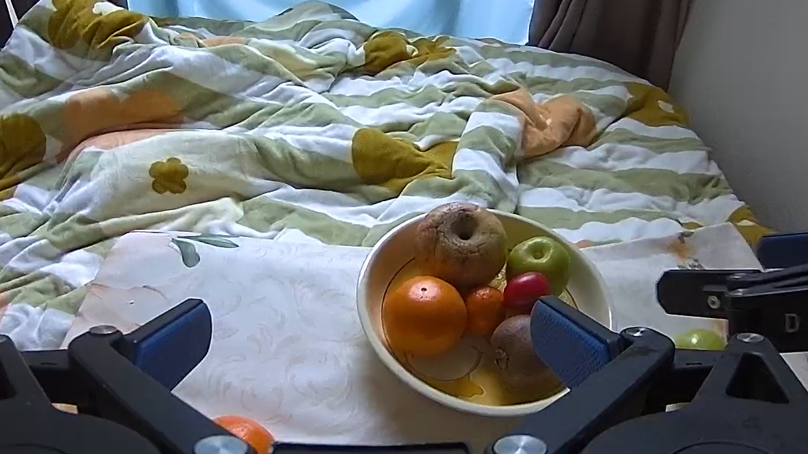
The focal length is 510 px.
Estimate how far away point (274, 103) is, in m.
0.94
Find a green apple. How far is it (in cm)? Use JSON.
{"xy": [542, 254], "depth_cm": 37.9}
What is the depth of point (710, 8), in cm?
107.4
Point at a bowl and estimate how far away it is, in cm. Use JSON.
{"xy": [388, 264], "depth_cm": 40.4}
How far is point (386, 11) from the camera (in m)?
1.52
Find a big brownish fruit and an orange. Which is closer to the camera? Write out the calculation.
Big brownish fruit: at (459, 239), depth ~ 37.2 cm
Orange: at (425, 315), depth ~ 32.9 cm
Depths: 32.9 < 37.2
Closer to the camera: orange
